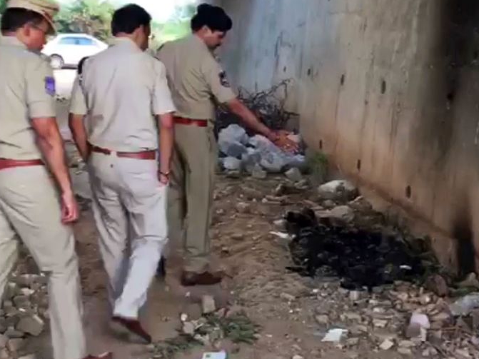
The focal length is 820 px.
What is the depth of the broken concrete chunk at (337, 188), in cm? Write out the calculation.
Edges: (317, 190), (357, 190)
Physical size ≈ 38.2 cm
Size in the image = 357 - 317 = 40 px
Depth = focal length · physical size / size in the image = 820 · 38.2 / 40 = 783.1 cm
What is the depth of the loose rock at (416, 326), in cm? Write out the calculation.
Edges: (422, 313), (414, 339)
Physical size ≈ 15.6 cm
Size in the image = √((422 - 414)² + (339 - 313)²) = 27 px
Depth = focal length · physical size / size in the image = 820 · 15.6 / 27 = 473.8 cm
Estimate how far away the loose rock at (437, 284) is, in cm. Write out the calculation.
Edges: (425, 284), (448, 284)
Physical size ≈ 14.2 cm
Size in the image = 448 - 425 = 23 px
Depth = focal length · physical size / size in the image = 820 · 14.2 / 23 = 506.3 cm
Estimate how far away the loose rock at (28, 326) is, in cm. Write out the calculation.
Edges: (16, 325), (44, 325)
Physical size ≈ 16.3 cm
Size in the image = 44 - 16 = 28 px
Depth = focal length · physical size / size in the image = 820 · 16.3 / 28 = 477.4 cm
